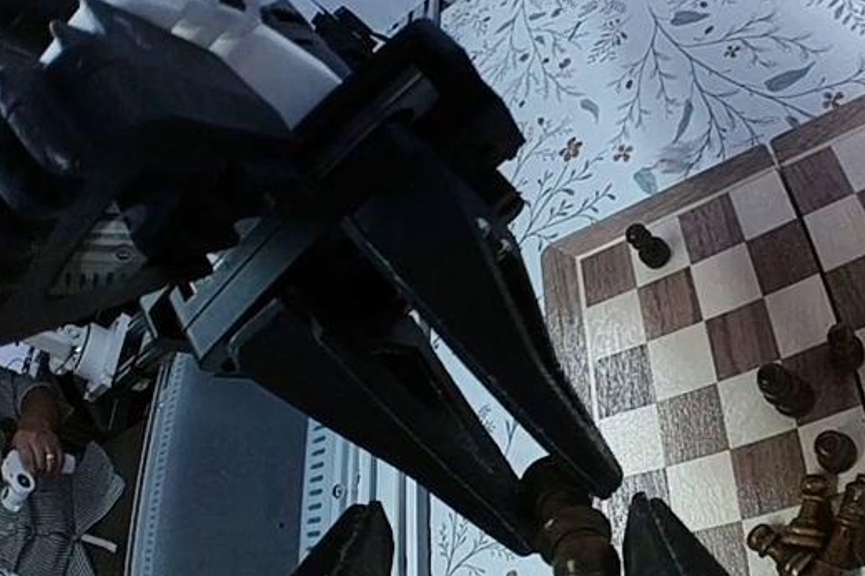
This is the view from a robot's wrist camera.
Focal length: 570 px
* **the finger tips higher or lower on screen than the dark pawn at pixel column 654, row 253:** lower
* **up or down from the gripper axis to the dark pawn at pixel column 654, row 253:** down
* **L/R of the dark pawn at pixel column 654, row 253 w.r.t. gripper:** right
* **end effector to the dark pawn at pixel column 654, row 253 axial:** 18 centimetres
